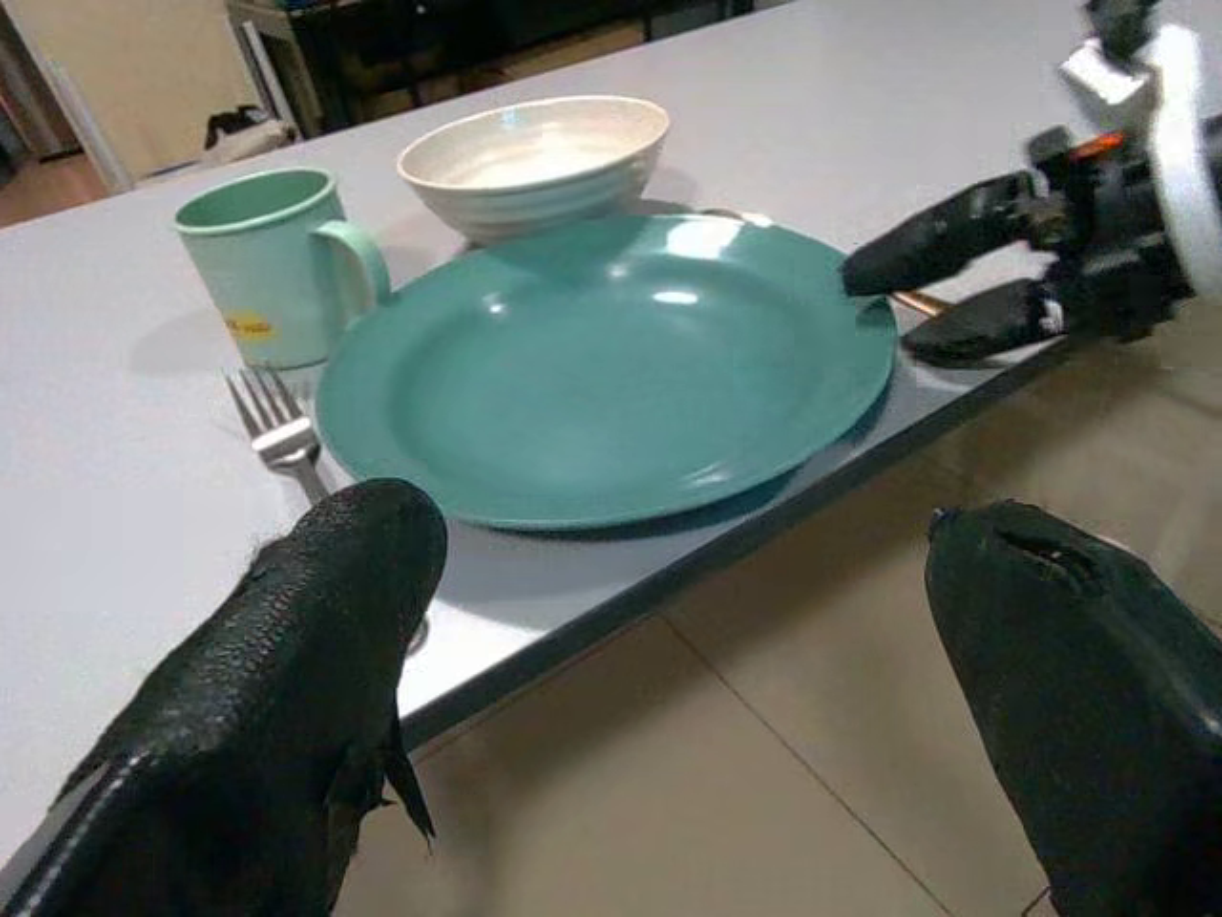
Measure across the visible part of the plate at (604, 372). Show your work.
True size ~ 23.1 cm
Endpoints: (323, 433), (891, 311)
Size in the image = sqrt((891 - 323)**2 + (433 - 311)**2) = 581 px
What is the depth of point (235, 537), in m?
0.31
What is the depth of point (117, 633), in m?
0.28
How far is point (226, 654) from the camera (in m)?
0.06
